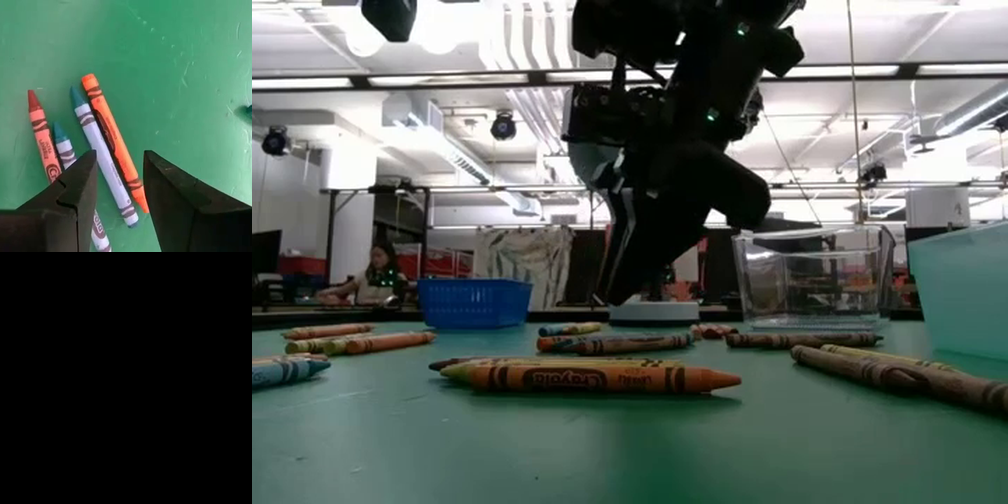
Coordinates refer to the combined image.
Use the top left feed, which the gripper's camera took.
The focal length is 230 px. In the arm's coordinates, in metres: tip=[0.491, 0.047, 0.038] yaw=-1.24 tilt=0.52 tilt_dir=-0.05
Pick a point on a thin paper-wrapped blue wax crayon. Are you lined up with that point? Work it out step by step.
Thin paper-wrapped blue wax crayon: pixel (103, 162)
Spot straight below the gripper: (110, 160)
Offset right in the image ≈ -0.004 m
Offset up in the image ≈ -0.001 m
Image right, in the arm's axes = (cos(yaw), sin(yaw)) = (cos(-1.24), sin(-1.24)) = (0.325, -0.946)
Image up, in the arm's axes = (-sin(yaw), cos(yaw)) = (0.946, 0.325)
Move = offset right × image right + offset up × image up = -0.004 × (0.325, -0.946) + (-0.001) × (0.946, 0.325) = (-0.002, 0.003) m
Target = tip + move = (0.491, 0.047) + (-0.002, 0.003) = (0.489, 0.050) m
Distance to move = √((-0.002)² + 0.003²) = 0.004 m
Lined up (within 0.02 m)? 0.004 < 0.02, so yes
